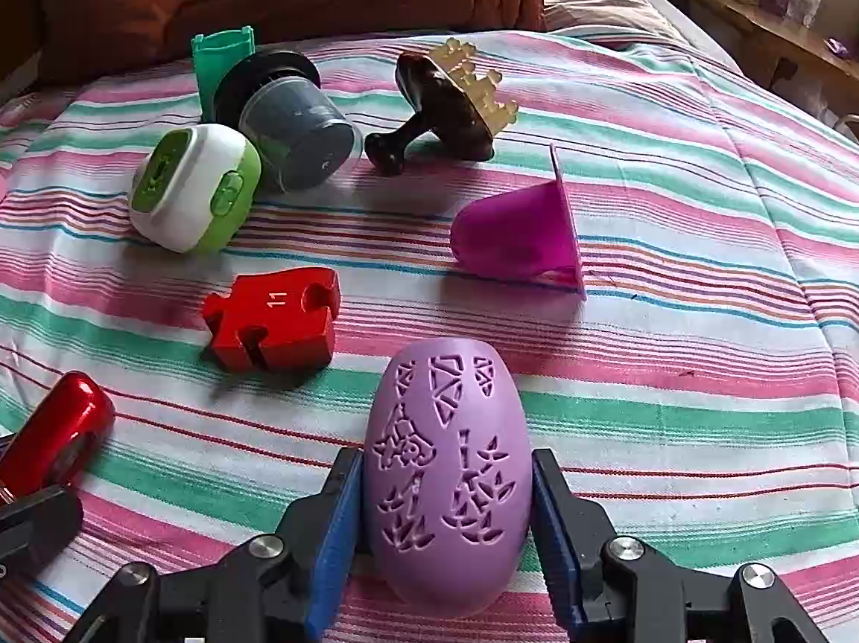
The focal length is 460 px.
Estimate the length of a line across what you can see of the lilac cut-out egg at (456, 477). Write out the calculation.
Actual size: about 4.1 cm
Endpoints: (363, 477), (531, 477)
Size in the image = 531 - 363 = 168 px
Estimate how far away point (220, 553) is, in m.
0.11
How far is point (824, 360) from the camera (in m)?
0.15
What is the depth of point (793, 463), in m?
0.13
